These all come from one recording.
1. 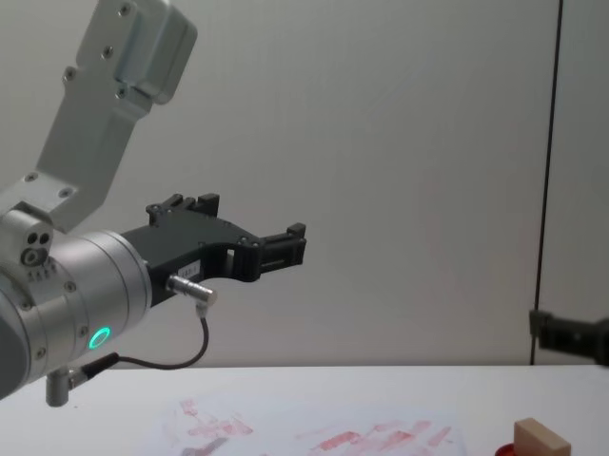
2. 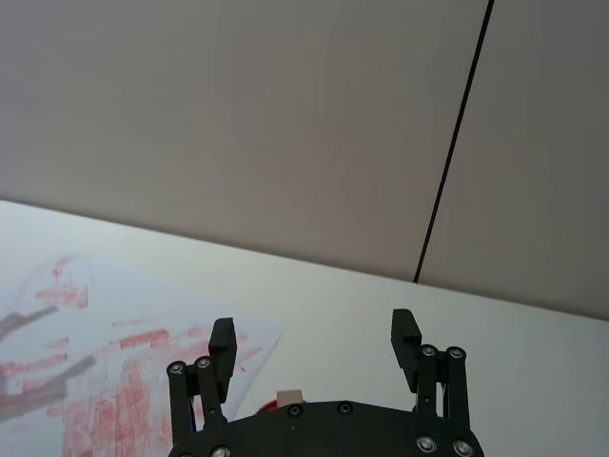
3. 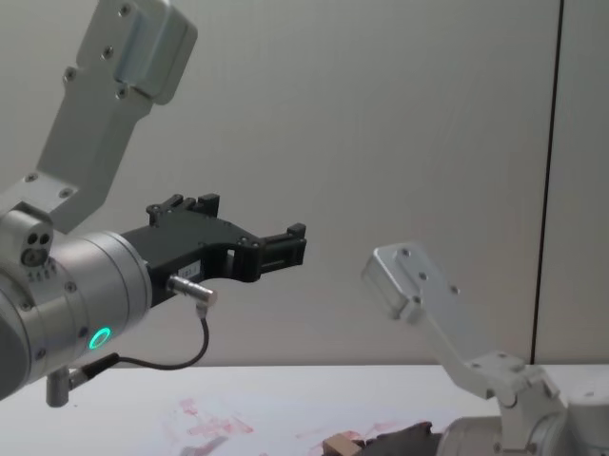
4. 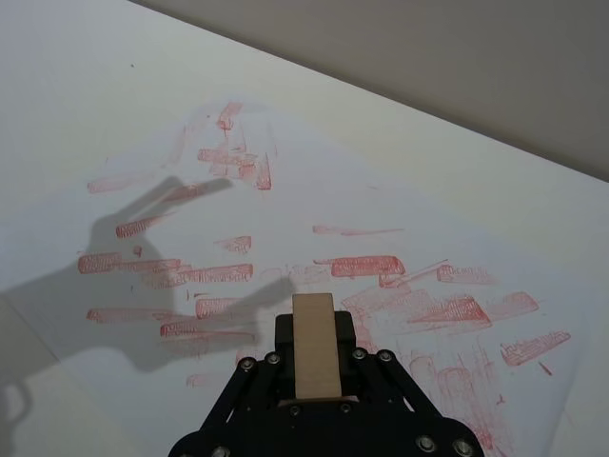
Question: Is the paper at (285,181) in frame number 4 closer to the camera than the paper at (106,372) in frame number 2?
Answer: yes

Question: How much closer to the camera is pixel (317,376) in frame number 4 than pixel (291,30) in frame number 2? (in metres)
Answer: 0.187 metres

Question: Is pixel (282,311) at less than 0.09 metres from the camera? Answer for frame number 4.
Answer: no

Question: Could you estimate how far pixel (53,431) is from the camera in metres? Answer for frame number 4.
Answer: 0.162 metres

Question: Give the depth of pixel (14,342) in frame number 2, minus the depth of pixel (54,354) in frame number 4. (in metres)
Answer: 0.159 metres

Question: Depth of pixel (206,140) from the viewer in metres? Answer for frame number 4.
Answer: 0.271 metres

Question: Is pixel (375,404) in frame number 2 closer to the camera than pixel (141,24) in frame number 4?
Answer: yes

